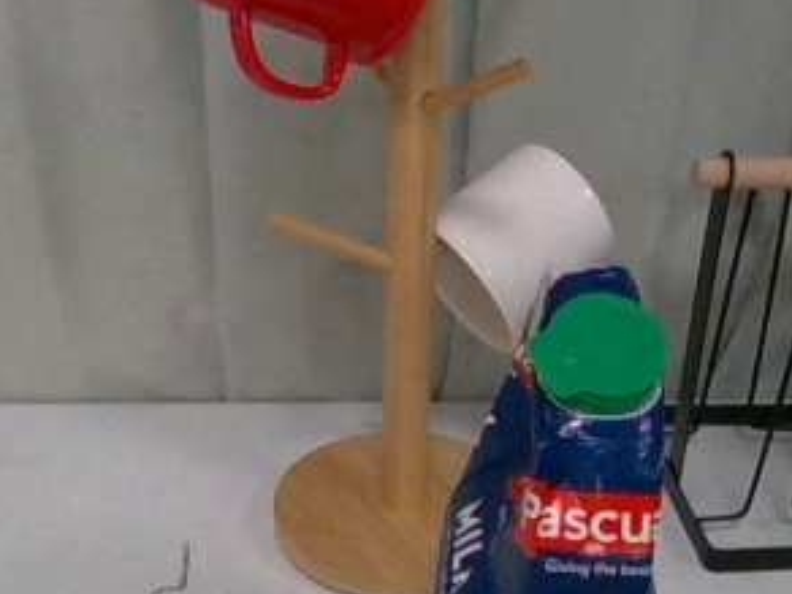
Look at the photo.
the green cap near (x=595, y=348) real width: 3 centimetres
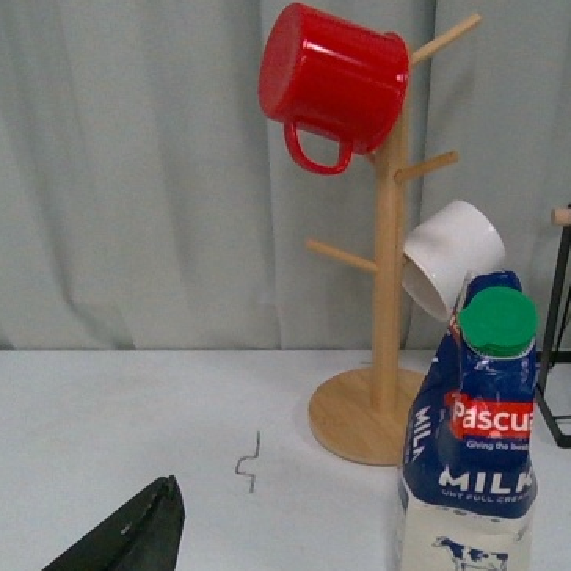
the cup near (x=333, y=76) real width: 9 centimetres
